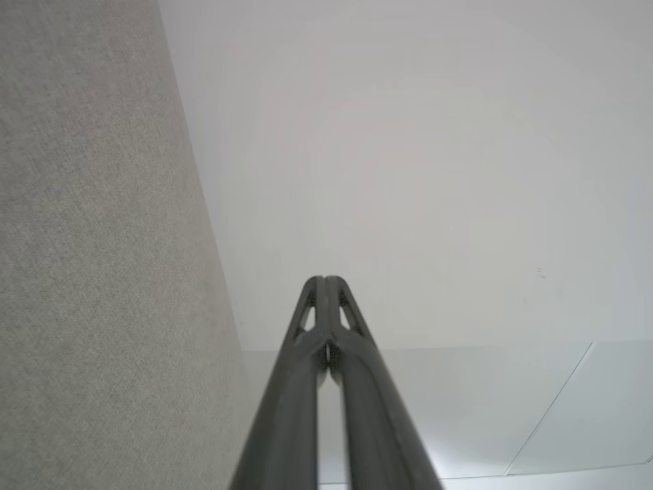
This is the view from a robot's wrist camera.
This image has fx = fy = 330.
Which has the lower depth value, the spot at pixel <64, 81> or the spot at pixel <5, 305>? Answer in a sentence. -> From the camera's viewpoint, the closer of the spot at pixel <64, 81> and the spot at pixel <5, 305> is the spot at pixel <5, 305>.
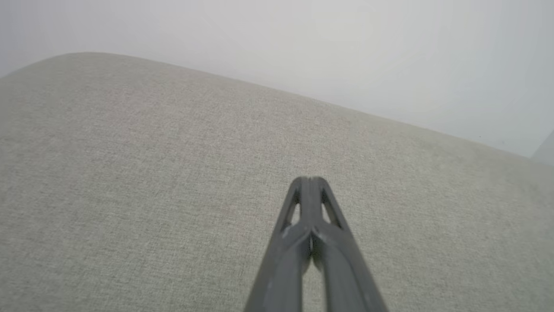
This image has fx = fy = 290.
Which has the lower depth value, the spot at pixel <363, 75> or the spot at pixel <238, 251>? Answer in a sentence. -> From the camera's viewpoint, the closer of the spot at pixel <363, 75> and the spot at pixel <238, 251> is the spot at pixel <238, 251>.
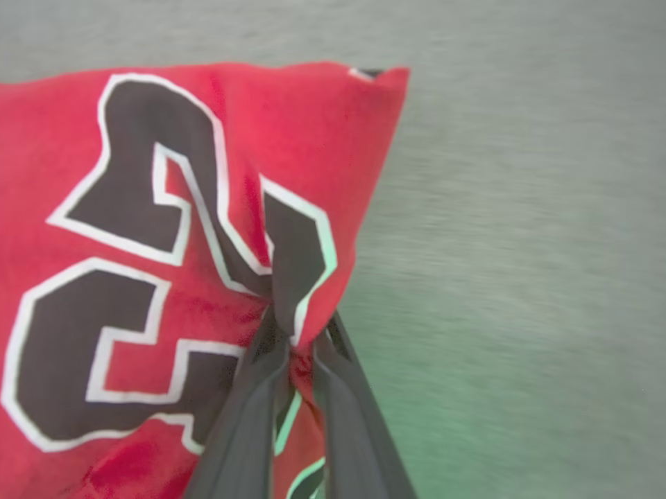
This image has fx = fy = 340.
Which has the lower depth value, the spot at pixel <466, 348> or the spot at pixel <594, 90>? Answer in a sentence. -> From the camera's viewpoint, the closer of the spot at pixel <466, 348> and the spot at pixel <594, 90> is the spot at pixel <466, 348>.
